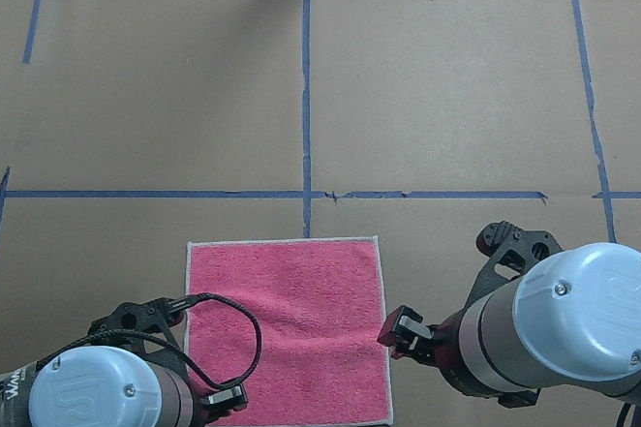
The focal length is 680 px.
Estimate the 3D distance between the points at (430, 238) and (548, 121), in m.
0.247
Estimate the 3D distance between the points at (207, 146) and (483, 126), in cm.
38.2
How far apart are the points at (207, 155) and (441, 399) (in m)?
0.447
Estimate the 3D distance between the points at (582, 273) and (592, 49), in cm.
73.8
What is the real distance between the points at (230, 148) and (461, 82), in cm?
34.2
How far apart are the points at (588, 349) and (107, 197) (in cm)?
69.8
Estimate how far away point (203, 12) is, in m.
1.005
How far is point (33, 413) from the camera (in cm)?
44.7
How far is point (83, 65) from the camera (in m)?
0.972
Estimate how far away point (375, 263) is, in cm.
85.9
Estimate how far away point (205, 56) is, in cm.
97.6
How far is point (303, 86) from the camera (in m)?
0.957
